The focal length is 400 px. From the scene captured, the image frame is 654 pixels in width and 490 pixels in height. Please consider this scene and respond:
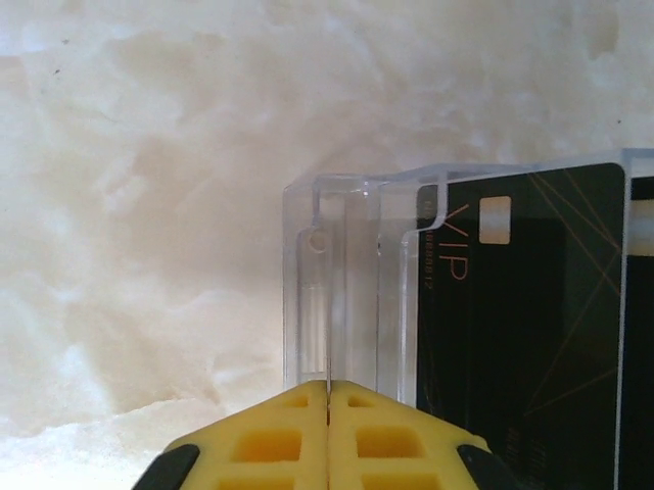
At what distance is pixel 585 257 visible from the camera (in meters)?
0.07

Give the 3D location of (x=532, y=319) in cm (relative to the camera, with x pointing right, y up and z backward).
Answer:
(4.3, -1.5, -8.4)

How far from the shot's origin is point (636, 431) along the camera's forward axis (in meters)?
0.07

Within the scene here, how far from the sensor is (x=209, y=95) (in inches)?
5.03

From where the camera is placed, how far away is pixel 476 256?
9.8 cm

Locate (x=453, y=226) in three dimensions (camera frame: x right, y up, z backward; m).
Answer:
(0.033, 0.006, -0.104)

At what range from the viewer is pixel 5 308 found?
0.12 metres

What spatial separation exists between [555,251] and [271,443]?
0.216ft

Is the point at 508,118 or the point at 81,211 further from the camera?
the point at 508,118

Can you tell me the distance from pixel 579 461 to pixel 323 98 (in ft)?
0.39

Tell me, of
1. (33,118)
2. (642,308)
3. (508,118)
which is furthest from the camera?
(508,118)

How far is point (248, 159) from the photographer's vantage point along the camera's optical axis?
5.16 inches

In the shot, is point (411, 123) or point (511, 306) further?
point (411, 123)

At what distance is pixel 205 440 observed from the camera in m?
0.07

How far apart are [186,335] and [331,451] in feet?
0.27

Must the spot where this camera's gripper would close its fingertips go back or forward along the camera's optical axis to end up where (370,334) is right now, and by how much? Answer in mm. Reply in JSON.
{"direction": "forward", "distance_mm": 48}

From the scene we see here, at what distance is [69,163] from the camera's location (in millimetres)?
121

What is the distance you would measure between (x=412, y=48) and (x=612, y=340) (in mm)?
112

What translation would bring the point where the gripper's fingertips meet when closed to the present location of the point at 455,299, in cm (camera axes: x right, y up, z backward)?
(3.3, 2.2, -1.1)

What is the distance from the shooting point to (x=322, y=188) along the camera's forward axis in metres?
0.14

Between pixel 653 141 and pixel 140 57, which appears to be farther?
pixel 653 141

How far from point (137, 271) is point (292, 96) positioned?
75mm

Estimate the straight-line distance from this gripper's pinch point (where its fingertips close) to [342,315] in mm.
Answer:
48

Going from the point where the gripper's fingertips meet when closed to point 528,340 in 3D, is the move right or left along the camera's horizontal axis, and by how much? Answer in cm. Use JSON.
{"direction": "right", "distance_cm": 4.2}

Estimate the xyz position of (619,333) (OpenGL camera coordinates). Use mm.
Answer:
(52, -15, -70)

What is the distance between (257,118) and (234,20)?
3.2 centimetres

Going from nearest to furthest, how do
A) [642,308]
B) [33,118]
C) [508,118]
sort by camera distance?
[642,308], [33,118], [508,118]
